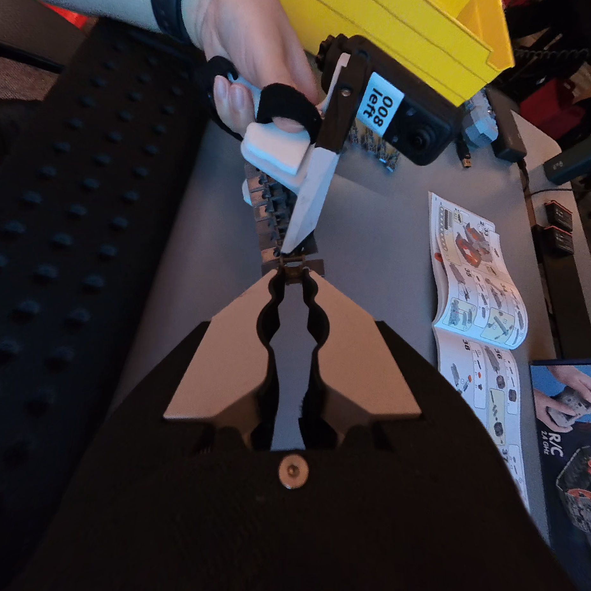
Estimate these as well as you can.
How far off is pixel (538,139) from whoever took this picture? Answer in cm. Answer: 52.5 cm from the camera.
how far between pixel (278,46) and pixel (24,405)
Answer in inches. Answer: approx 9.7 in
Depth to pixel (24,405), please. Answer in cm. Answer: I'd say 13.2 cm.
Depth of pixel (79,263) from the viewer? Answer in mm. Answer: That's 157 mm.
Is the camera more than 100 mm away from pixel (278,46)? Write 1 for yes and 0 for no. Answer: 1
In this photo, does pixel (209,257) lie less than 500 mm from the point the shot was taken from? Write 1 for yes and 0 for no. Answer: 1
